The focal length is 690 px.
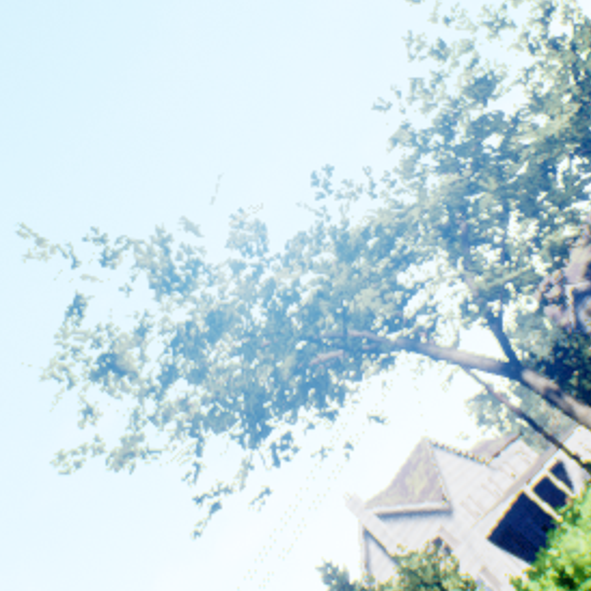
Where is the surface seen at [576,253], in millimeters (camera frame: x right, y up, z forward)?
(21256, 3728, 53556)

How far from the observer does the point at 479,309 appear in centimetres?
1640

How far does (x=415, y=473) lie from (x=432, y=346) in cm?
4187

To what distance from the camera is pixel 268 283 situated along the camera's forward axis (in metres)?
16.0

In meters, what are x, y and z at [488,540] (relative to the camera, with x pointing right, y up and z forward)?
(13.19, -16.07, 52.24)

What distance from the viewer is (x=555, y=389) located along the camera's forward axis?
648 inches

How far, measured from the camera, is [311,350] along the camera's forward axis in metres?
20.7

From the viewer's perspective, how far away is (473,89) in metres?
19.6

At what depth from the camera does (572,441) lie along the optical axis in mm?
62289

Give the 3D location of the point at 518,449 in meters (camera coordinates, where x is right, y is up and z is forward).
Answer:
(20.41, -13.24, 68.26)

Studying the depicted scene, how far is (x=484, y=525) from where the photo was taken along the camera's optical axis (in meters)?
51.9

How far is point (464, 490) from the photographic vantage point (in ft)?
185

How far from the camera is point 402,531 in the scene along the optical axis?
55117 mm
